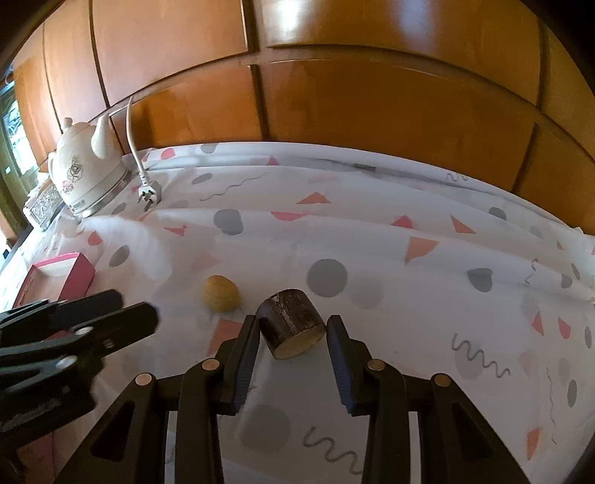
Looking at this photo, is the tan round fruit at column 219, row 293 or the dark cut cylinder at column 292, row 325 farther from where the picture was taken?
The tan round fruit
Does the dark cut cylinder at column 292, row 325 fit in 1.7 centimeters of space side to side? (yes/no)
No
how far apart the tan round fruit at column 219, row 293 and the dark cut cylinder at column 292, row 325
Roughly 6 centimeters
